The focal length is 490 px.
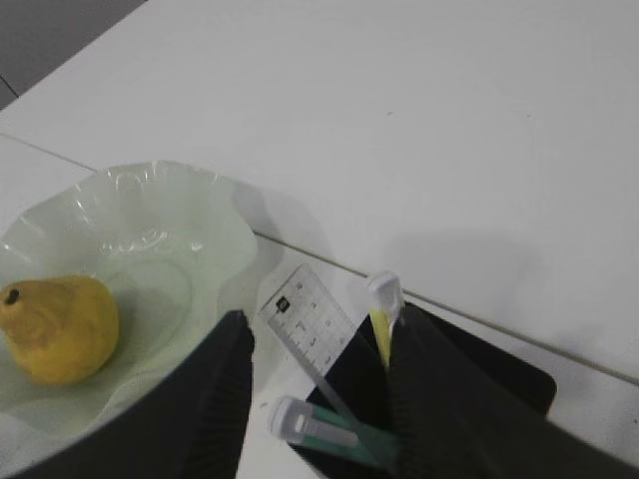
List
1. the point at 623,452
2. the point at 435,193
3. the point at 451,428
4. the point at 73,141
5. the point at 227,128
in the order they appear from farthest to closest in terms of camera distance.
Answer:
the point at 73,141
the point at 227,128
the point at 435,193
the point at 623,452
the point at 451,428

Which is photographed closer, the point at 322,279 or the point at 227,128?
the point at 322,279

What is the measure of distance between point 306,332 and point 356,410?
0.118 feet

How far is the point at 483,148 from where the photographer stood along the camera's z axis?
0.393m

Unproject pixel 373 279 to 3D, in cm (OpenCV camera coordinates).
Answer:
(2.1, 2.4, 19.5)

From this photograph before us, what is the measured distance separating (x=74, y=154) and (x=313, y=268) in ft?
1.105

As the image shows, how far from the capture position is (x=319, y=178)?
1.373 ft

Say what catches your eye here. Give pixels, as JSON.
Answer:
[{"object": "clear ruler", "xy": [312, 327]}]

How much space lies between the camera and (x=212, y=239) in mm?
371

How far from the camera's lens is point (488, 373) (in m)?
0.185

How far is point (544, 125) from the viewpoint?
0.393 metres

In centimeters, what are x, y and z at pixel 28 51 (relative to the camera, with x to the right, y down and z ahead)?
(-64.9, -37.4, 109.1)

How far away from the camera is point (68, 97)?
631 millimetres

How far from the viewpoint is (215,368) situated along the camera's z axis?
0.288ft

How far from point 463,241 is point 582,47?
0.241 m

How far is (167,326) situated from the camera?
351 millimetres

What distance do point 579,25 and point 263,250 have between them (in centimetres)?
36.5

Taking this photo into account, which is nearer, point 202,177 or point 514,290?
point 514,290
